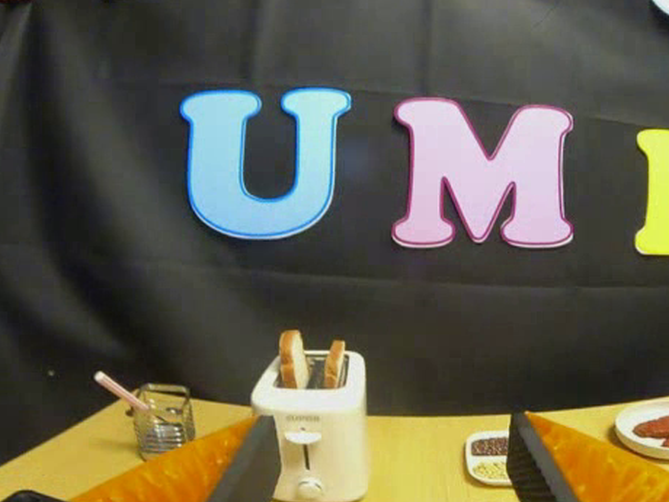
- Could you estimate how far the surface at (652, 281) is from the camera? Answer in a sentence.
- It's about 83.7 cm away.
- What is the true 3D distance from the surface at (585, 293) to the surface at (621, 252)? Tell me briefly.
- About 12.8 cm.
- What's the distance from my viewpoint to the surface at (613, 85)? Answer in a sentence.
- I'd estimate 82.6 cm.
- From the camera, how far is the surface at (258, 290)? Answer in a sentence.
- The camera is 83.4 cm from the surface at (258, 290).
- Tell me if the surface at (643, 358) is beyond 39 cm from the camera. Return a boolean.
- True
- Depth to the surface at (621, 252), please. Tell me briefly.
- About 83.3 cm from the camera.
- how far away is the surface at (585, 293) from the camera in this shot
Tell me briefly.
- About 83.1 cm.
